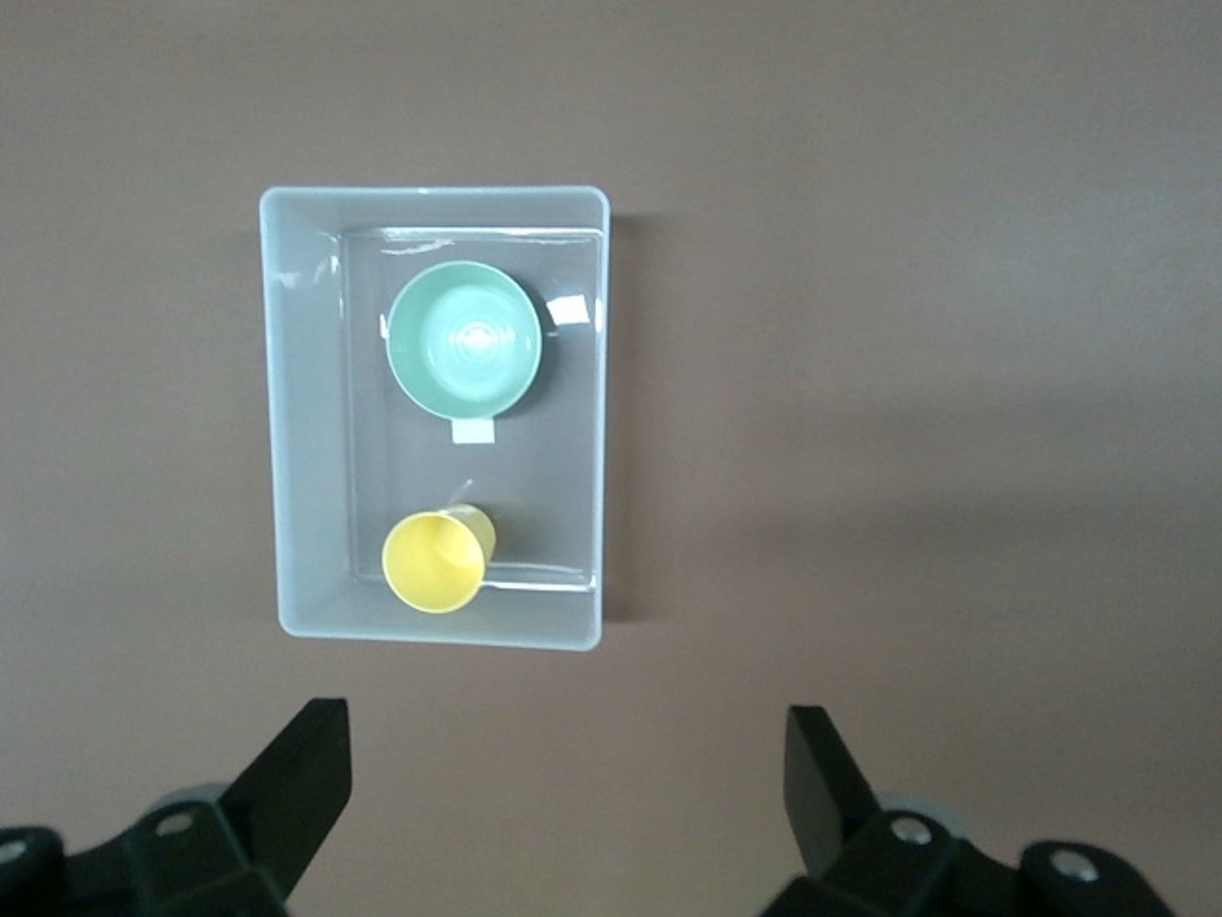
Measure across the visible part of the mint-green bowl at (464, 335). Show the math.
Actual span: about 12.3 cm
Opposite edges: (463, 262), (463, 419)
Span in pixels = 419 - 262 = 157 px
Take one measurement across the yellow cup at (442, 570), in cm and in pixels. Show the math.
Actual span: about 7.5 cm
Opposite edges: (430, 512), (451, 609)
Span in pixels = sqrt((451 - 430)^2 + (609 - 512)^2) = 99 px
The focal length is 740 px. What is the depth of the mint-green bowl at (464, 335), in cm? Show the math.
Distance from the camera = focal length * actual span / span in pixels = 740 * 12.3 / 157 = 58.0 cm
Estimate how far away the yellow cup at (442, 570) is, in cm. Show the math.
Distance from the camera = focal length * actual span / span in pixels = 740 * 7.5 / 99 = 56.1 cm
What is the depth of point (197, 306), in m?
0.618
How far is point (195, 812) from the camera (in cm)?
10.7
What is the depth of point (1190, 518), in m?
0.582
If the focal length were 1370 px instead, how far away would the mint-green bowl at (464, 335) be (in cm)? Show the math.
Distance from the camera = focal length * actual span / span in pixels = 1370 * 12.3 / 157 = 107.3 cm
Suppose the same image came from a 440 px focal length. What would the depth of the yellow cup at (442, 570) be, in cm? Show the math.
Distance from the camera = focal length * actual span / span in pixels = 440 * 7.5 / 99 = 33.3 cm
